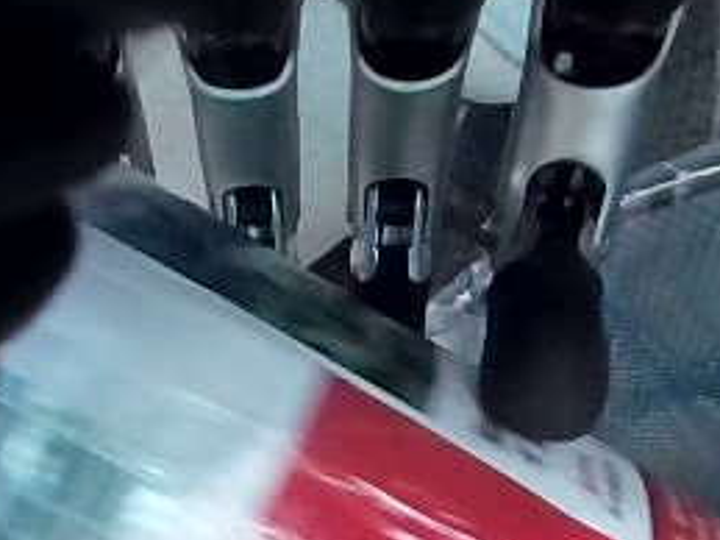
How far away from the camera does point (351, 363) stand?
9.1 centimetres

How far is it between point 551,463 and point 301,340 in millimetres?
37

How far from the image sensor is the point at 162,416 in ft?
0.254

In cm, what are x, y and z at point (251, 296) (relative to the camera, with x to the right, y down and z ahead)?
(-1.2, 0.3, 9.1)

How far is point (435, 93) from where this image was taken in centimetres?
12.1

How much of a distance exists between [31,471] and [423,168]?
0.080m

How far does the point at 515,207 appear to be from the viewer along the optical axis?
0.425 ft

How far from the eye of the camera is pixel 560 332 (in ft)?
0.336

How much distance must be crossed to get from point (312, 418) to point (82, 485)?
0.078ft

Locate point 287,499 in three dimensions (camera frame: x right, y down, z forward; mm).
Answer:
(-7, 22, 79)

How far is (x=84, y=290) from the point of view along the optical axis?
3.24 inches

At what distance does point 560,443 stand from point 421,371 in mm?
30

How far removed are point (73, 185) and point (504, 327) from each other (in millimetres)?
67

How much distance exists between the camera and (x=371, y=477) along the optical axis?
3.26 inches

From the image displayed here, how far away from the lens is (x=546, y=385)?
10.3 cm

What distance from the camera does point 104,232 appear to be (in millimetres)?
88

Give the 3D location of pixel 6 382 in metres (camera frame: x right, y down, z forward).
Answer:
(-0.034, 0.010, 0.077)

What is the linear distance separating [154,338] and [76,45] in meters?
0.038
